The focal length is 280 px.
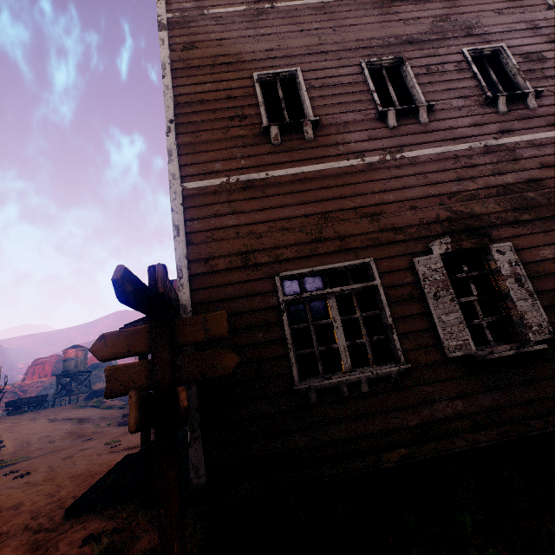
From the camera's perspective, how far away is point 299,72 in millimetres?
5008

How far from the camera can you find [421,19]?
5.57m

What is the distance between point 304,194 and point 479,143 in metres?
3.11

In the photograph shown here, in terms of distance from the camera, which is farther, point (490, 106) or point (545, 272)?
point (490, 106)

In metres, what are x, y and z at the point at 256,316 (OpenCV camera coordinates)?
(-0.28, 0.52, 3.69)

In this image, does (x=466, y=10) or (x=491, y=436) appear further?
(x=466, y=10)

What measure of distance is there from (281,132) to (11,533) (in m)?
9.20

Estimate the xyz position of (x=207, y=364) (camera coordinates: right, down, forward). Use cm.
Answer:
(-67, 83, 265)

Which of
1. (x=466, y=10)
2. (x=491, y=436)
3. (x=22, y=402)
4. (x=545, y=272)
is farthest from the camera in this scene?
(x=22, y=402)

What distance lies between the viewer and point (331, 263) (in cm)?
393

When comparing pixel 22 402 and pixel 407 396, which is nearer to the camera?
pixel 407 396

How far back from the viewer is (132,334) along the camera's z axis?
270 centimetres

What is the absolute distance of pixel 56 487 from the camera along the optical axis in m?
8.06

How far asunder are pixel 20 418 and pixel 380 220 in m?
35.9

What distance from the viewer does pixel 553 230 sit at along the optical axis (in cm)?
415

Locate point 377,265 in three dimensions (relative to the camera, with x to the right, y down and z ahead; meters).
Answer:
(1.42, -0.17, 3.94)

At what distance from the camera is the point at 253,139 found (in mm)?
4590

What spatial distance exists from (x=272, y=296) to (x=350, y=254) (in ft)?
4.19

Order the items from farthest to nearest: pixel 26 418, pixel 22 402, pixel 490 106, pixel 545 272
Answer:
1. pixel 22 402
2. pixel 26 418
3. pixel 490 106
4. pixel 545 272

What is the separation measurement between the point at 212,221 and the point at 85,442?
18833 mm

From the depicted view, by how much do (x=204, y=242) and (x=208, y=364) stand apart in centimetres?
196

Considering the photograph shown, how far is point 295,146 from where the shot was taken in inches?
179

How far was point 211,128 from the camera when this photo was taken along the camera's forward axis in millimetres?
4629
